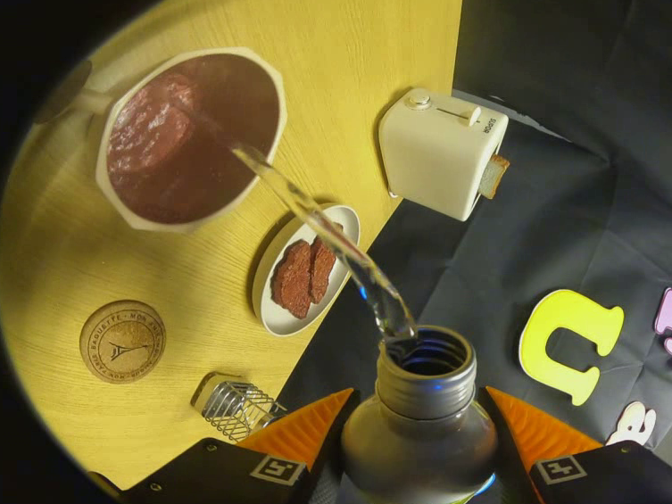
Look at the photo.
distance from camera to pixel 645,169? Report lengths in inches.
19.8in

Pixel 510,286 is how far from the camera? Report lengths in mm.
613mm

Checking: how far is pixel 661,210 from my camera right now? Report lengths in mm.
548mm

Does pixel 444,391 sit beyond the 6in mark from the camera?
no

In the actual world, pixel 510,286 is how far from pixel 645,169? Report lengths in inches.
27.7in

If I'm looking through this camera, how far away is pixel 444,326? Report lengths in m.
0.618m

